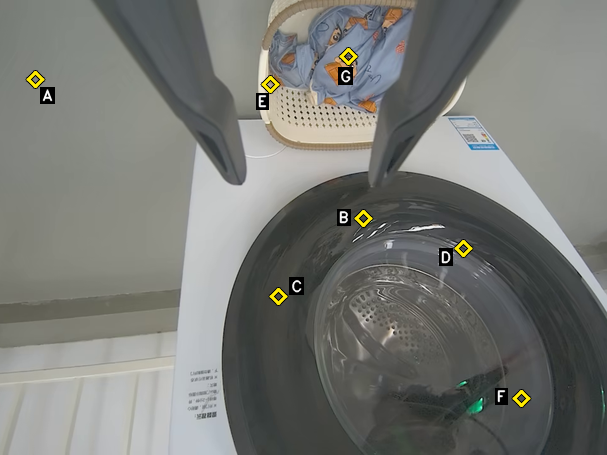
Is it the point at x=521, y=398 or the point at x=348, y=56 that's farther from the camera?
the point at x=348, y=56
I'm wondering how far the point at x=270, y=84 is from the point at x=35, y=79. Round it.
around 36 centimetres
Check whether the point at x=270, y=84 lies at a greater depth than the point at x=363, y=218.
yes
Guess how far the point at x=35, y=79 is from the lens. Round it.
around 48 centimetres
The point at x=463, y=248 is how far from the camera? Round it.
around 43 centimetres
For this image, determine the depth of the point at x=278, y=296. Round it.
around 34 centimetres
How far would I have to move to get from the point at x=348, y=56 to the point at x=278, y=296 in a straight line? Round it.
around 35 centimetres
